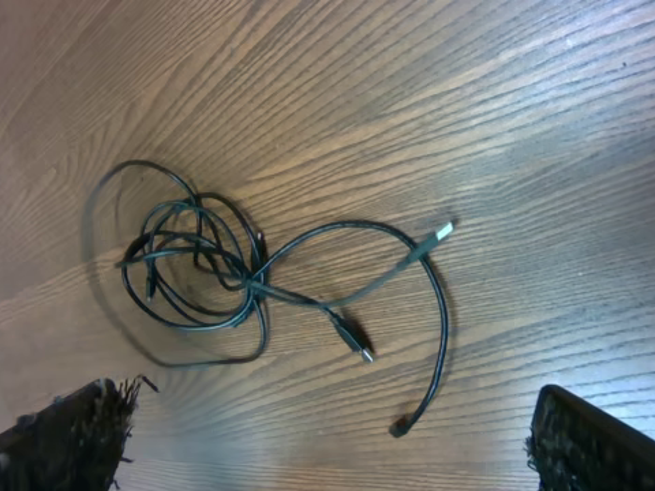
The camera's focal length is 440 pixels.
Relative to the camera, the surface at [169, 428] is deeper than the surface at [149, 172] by 10.9 cm.
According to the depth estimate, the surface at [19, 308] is 71.7 cm from the camera.
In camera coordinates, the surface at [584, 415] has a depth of 7.7 cm.
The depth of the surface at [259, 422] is 46.8 cm.
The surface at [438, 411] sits 34.7 cm from the camera.
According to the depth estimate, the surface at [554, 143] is 25.7 cm from the camera.
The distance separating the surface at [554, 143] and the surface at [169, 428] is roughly 54.3 cm.
